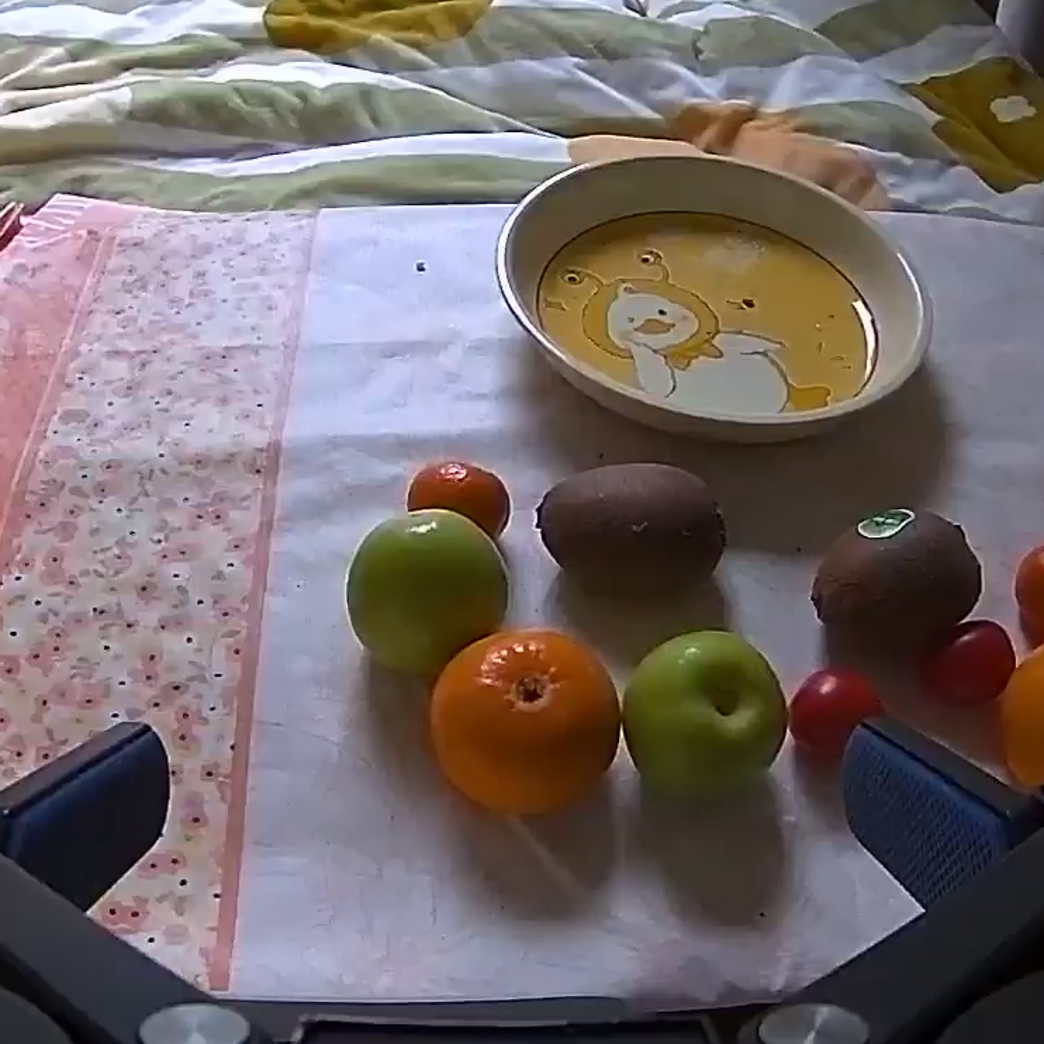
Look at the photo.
the large orange at (524, 719) breadth:
0.058 metres
the bowl/the large orange at (524, 719) farther from lens:
The bowl
the tomato at (970, 669) depth (from camera):
0.343 metres
